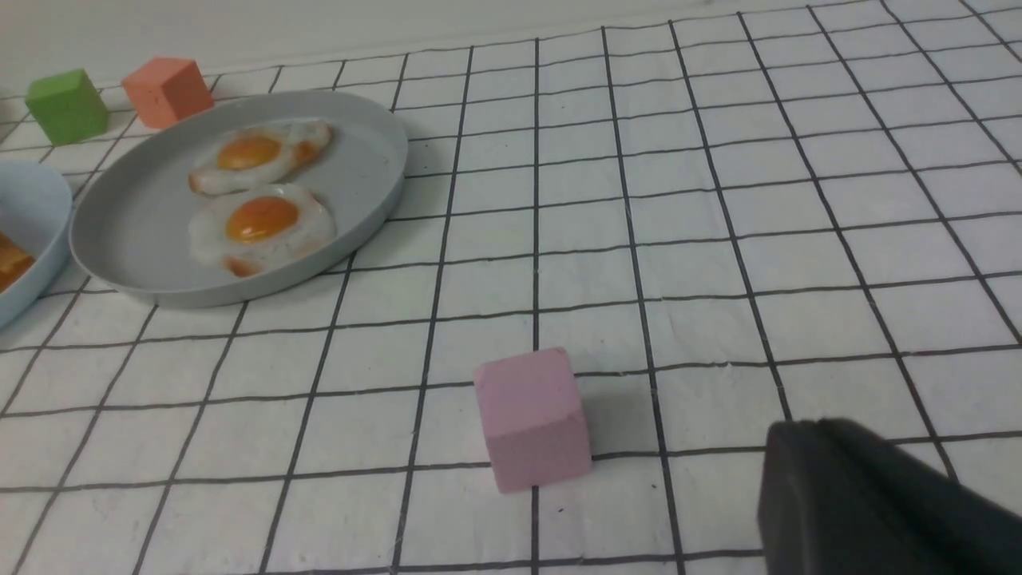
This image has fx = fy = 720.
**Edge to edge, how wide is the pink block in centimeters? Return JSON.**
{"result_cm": 3.4}

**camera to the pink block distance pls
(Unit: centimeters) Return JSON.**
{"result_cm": 24.3}

